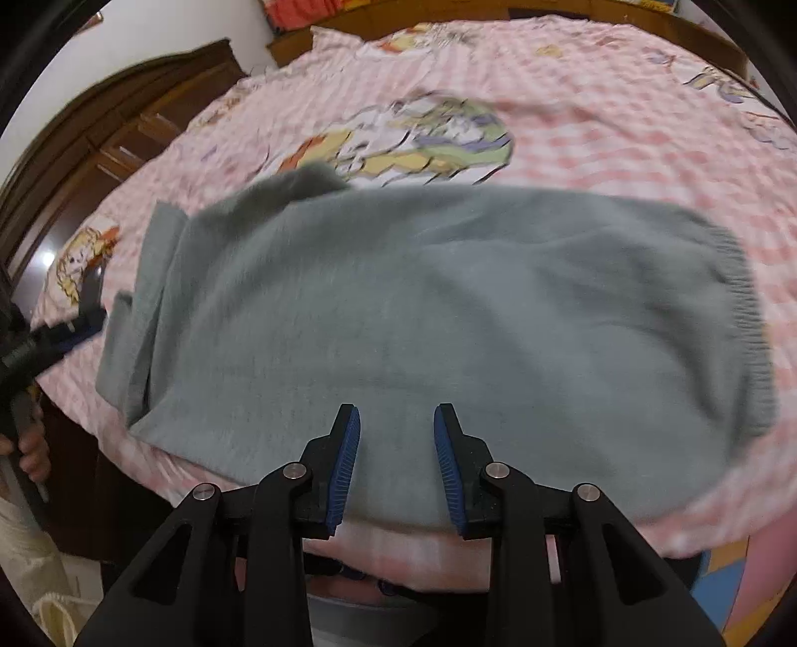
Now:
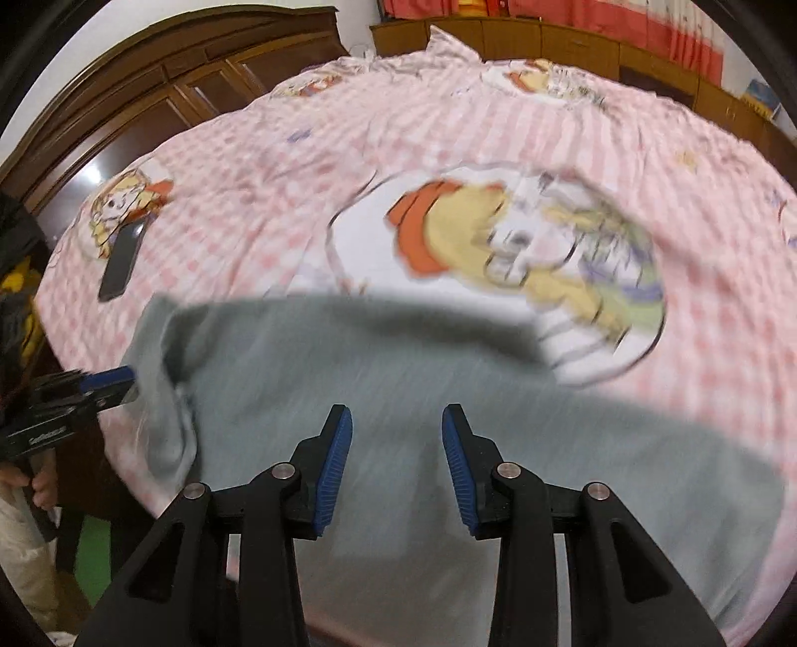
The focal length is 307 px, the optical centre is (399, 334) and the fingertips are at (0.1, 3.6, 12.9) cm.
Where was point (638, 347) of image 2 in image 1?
[478, 174]
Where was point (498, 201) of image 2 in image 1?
[348, 132]
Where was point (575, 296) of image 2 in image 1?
[405, 161]
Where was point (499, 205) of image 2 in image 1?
[348, 134]
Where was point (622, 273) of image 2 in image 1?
[462, 137]
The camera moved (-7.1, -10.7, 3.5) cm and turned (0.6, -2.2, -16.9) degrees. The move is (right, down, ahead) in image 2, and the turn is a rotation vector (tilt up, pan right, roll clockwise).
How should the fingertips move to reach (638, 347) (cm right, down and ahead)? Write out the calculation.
Same point in image 1: (478, 174)
Lens distortion: too large to triangulate
Depth ≈ 17.0 cm
Right of the camera ≈ 17.0 cm
Down from the camera ≈ 0.9 cm
From the fingertips = (right, down, depth) - fingertips = (17.0, 0.9, 17.0) - (0.1, 3.6, 12.9) = (16.9, -2.7, 4.1) cm
Would closing now pinch that exact spot? no
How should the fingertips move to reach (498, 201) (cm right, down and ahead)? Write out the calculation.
Same point in image 1: (348, 132)
Lens distortion: too large to triangulate
Depth ≈ 25.9 cm
Right of the camera ≈ 9.3 cm
Down from the camera ≈ -12.5 cm
From the fingertips = (right, down, depth) - fingertips = (9.3, -12.5, 25.9) - (0.1, 3.6, 12.9) = (9.2, -16.1, 13.0) cm
Would closing now pinch that exact spot? no
